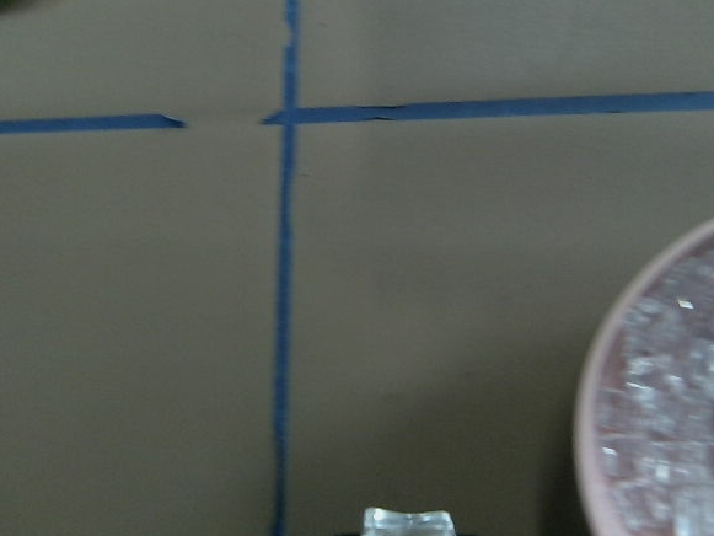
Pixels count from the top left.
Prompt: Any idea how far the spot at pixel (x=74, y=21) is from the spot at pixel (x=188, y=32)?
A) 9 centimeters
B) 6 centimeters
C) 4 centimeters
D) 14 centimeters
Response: A

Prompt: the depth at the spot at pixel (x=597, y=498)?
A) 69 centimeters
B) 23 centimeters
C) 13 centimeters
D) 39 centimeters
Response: B

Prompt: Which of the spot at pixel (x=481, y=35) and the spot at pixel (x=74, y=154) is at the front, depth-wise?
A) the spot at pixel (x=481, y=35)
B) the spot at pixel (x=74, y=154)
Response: A

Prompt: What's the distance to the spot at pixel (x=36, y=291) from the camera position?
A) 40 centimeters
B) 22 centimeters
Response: A

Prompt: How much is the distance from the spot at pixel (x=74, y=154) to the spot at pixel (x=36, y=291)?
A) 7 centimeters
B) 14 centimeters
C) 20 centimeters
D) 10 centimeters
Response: D

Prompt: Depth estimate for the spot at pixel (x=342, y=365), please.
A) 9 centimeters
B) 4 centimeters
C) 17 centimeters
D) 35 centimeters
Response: D

